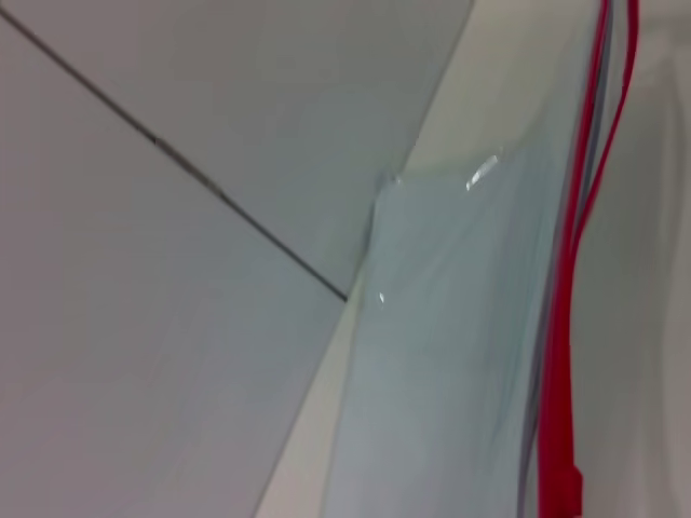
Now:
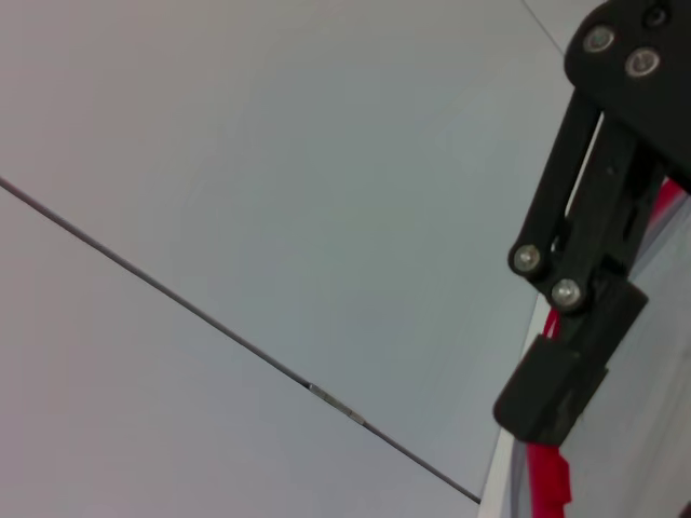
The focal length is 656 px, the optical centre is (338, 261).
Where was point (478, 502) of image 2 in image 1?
[345, 299]
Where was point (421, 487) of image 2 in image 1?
[285, 276]
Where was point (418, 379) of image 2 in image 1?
[292, 160]
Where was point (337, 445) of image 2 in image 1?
[189, 216]
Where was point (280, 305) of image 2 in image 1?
[123, 36]
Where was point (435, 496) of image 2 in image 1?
[299, 288]
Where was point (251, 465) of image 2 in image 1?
[77, 222]
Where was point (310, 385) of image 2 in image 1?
[159, 143]
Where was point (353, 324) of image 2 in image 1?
[218, 81]
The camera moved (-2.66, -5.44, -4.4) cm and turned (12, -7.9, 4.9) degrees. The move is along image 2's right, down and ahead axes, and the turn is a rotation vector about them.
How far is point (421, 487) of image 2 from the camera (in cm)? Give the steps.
Same point in image 1: (285, 276)
Lens distortion: small
With the camera's turn undone = (285, 276) rotated by (-12, 7.9, -4.9) degrees = (383, 417)
Shift in y = 417 − 487 = -70 px
Pixels from centre = 417 − 261 = 156 px
Depth = (focal length × move down − pixels from centre × move ahead) / shift = (656 × (-5.44) − 156 × (-4.4)) / (-70) = (-3568.64 − (-686.4)) / (-70) = -2882.24 / (-70) = 41.2 cm
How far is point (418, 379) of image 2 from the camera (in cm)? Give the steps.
Same point in image 1: (292, 160)
Lens distortion: small
With the camera's turn undone = (292, 160) rotated by (-12, 7.9, -4.9) degrees = (380, 299)
Shift in y = 299 − 379 = -80 px
Pixels from centre = 299 − 261 = 38 px
Depth = (focal length × move down − pixels from centre × move ahead) / shift = (656 × (-5.44) − 38 × (-4.4)) / (-80) = (-3568.64 − (-167.2)) / (-80) = -3401.44 / (-80) = 42.5 cm
